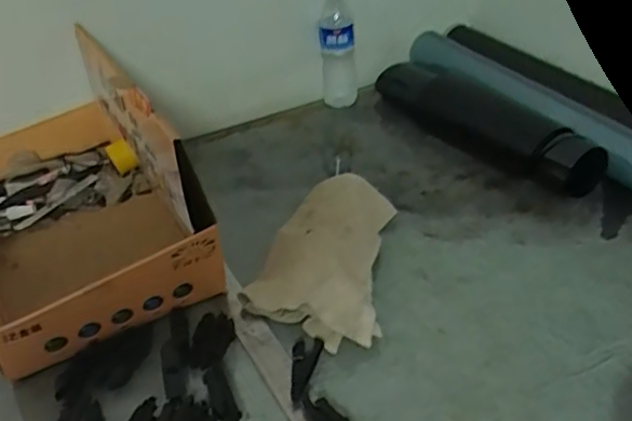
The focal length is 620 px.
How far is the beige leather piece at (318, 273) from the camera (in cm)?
84.0
